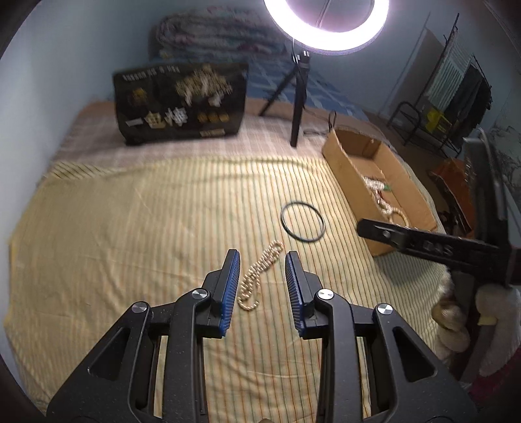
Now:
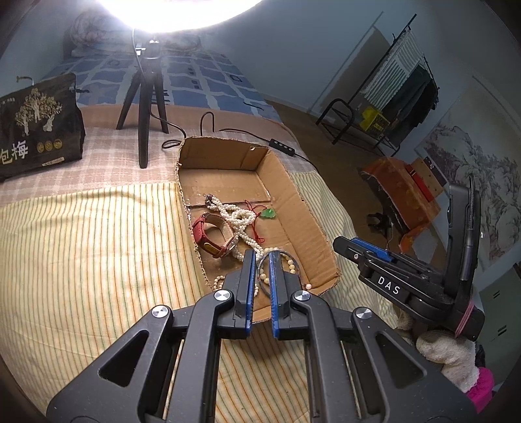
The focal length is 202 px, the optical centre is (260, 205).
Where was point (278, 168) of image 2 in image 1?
[390, 155]
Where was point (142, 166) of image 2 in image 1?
[293, 146]
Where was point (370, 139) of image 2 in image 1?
[435, 141]
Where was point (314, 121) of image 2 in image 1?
[385, 123]
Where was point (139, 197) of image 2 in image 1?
[306, 166]
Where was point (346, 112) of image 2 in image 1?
[413, 114]
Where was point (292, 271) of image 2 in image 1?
[407, 225]
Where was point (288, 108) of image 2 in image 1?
hidden
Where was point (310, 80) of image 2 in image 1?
[378, 83]
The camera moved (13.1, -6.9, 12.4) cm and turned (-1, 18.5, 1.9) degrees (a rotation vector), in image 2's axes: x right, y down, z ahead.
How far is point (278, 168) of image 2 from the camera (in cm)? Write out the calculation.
Match in image 1: (390, 155)
Lens distortion: too large to triangulate
Depth by eye ≈ 34.1 cm
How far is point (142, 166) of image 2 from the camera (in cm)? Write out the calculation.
Match in image 1: (293, 146)
Lens distortion: too large to triangulate
Depth by eye ≈ 28.6 cm
